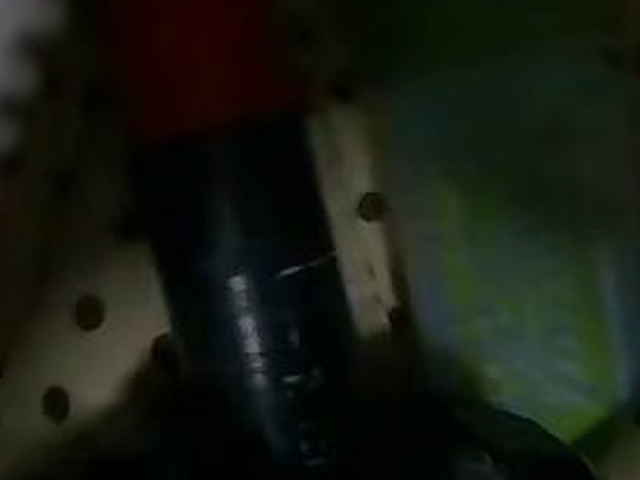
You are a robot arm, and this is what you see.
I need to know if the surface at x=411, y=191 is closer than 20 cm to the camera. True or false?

true

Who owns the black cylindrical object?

The photo can't show who owns it, so I can't tell.

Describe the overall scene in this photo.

The photo is dark and blurry, with a black cylindrical object that has a red part above it in the foreground. Behind it is a pale surface with round dark holes, and on the right is a blurry green and bluish-grey area.

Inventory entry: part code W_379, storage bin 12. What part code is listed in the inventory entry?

The part code listed is W_379.

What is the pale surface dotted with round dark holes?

It looks like a perforated board, similar to pegboard.

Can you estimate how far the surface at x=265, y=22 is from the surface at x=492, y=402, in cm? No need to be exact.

4 cm

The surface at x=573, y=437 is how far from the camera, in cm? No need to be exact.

10 cm

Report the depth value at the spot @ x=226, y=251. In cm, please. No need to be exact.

9 cm

